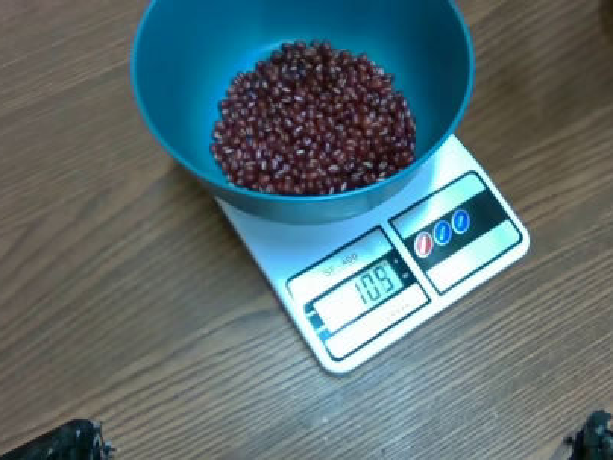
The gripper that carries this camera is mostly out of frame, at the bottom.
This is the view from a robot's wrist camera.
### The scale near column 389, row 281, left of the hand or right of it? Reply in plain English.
Relative to my fingers, the scale near column 389, row 281 is on my right.

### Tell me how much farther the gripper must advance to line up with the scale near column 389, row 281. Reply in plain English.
Looking down the gripper's axis, the fingertips are behind the scale near column 389, row 281 by 19.0 cm.

